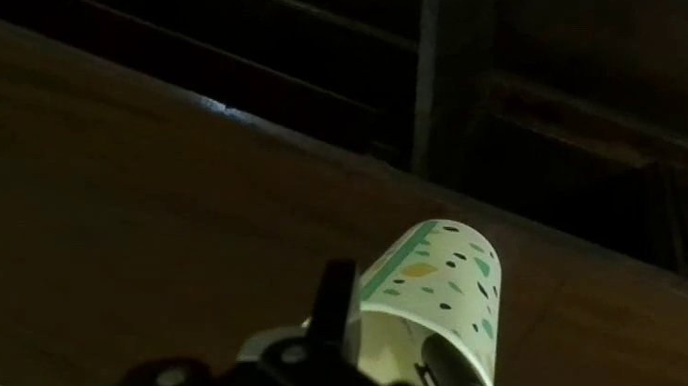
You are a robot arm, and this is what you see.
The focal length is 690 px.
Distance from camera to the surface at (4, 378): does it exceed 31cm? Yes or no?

yes

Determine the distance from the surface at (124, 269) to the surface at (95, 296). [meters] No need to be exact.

About 0.04m apart.

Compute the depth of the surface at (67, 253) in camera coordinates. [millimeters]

It's about 463mm away.

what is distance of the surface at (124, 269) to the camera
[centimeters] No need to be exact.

45cm or so.

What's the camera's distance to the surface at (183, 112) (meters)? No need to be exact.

That's 0.39m.

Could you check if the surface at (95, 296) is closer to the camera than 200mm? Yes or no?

no

